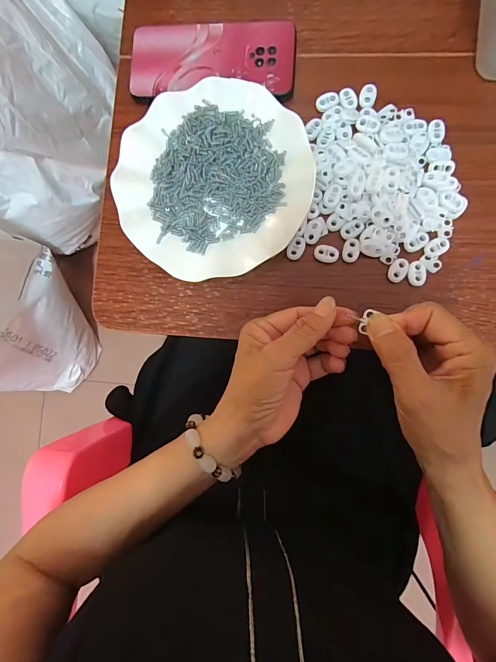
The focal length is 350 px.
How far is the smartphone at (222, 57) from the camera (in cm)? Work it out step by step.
Opposite edges: (131, 60), (295, 60)
Physical size across the view ≈ 16.5 cm
Size in the image = 295 − 131 = 164 px
Distance = focal length × physical size / size in the image = 350 × 16.5 / 164 = 35.2 cm
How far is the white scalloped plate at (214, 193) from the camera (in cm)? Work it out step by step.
Opposite edges: (110, 180), (315, 180)
Physical size across the view ≈ 19.7 cm
Size in the image = 315 − 110 = 205 px
Distance = focal length × physical size / size in the image = 350 × 19.7 / 205 = 33.6 cm
